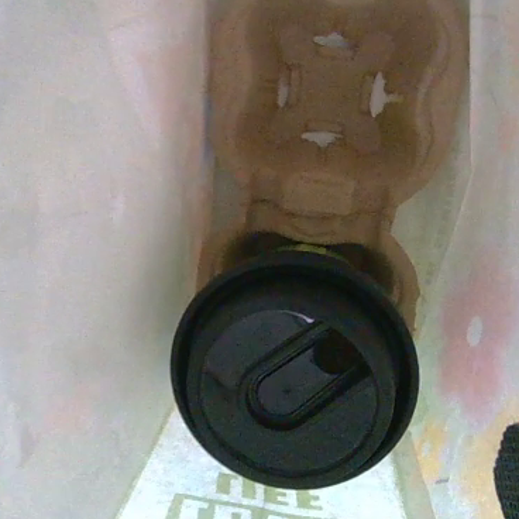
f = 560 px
The takeout coffee located at (x=295, y=364) doesn't move, so does the brown pulp cup carrier located at (x=334, y=92) have to travel farther from the camera or closer to the camera to get to it?
1: farther 2: closer
Answer:
2
is the brown pulp cup carrier located at (x=334, y=92) on the right of the claw?
1: No 2: Yes
Answer:
2
which way from the gripper is the takeout coffee located at (x=295, y=364) in the image, left or right?
1: left 2: right
Answer:
2
